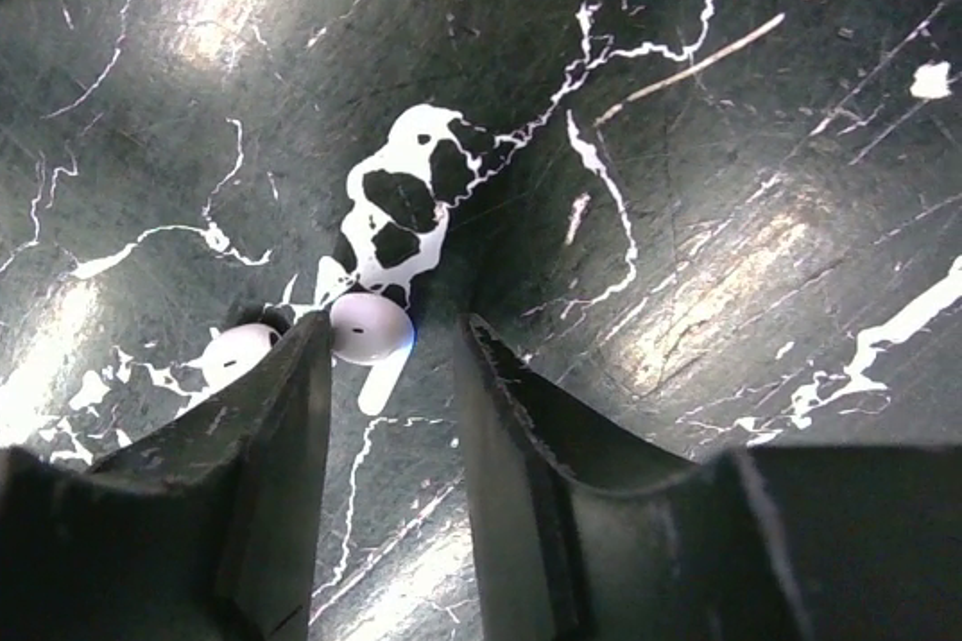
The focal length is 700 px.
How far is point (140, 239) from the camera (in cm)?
16.0
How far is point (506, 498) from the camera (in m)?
0.090
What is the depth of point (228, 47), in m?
0.140
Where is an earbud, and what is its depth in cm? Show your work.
Location: (239, 348)
Opposite edges: (205, 372), (270, 328)
Span in pixels = sqrt((270 - 205)**2 + (372 - 328)**2) = 78 px
True span ~ 1.9 cm
Depth = focal length * true span / span in pixels = 700 * 1.9 / 78 = 17.1 cm
